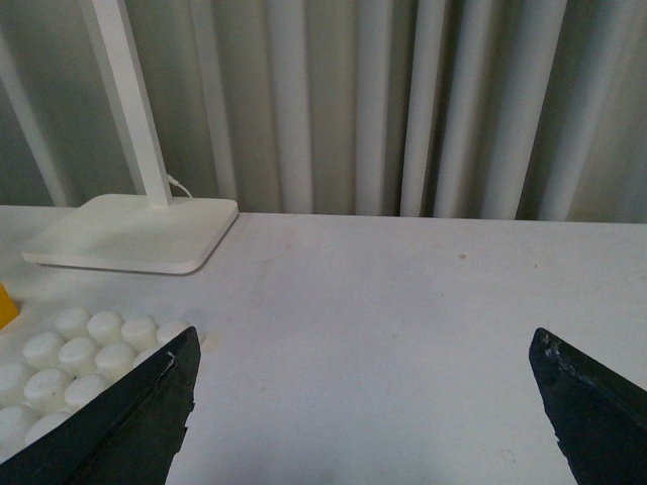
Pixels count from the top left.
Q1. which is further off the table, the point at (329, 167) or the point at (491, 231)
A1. The point at (329, 167).

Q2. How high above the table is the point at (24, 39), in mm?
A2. 213 millimeters.

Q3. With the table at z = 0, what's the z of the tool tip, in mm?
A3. 169 millimeters.

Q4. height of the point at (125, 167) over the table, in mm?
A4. 40 millimeters.

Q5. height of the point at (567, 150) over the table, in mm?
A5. 90 millimeters.

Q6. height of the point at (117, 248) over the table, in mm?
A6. 18 millimeters.

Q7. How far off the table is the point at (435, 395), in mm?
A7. 0 millimeters.

